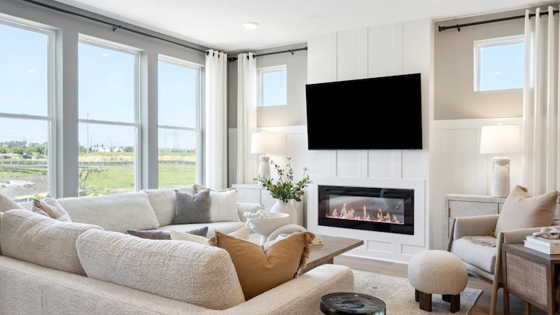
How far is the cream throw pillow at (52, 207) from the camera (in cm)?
325.2
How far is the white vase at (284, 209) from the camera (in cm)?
432.4
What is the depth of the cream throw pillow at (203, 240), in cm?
203.5
